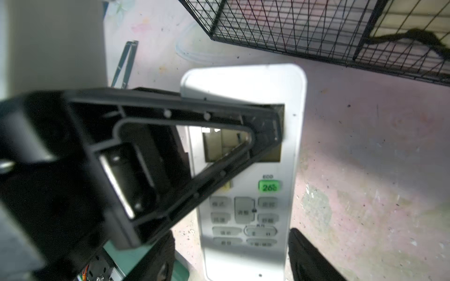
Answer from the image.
**Break down the path from the hand to the white remote control into its three gripper-frame parts. No need to be exact. Tell me briefly.**
Should be 1cm right, 2cm up and 0cm back.

